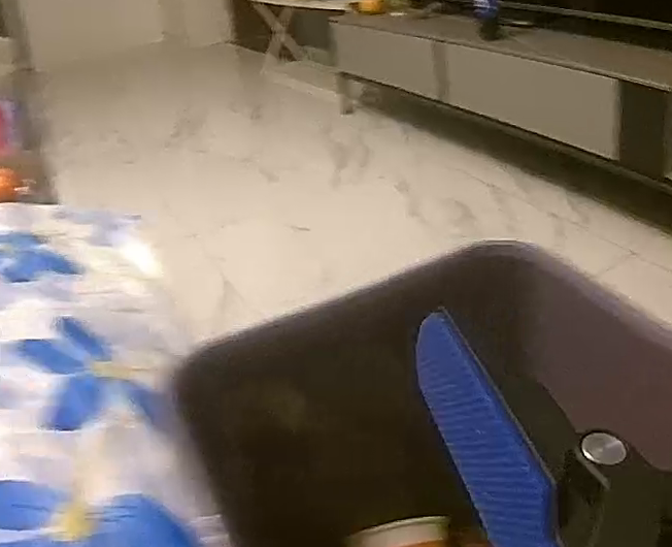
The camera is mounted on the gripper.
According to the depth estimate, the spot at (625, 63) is 1.33 m from the camera.
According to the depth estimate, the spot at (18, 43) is 4.32 m from the camera.
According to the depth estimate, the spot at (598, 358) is 0.33 m from the camera.
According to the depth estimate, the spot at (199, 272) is 1.55 m from the camera.
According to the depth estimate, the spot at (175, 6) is 4.35 m from the camera.
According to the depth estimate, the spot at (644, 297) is 1.21 m from the camera.
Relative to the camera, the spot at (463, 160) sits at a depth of 1.94 m.
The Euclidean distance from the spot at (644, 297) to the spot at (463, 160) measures 0.87 m.
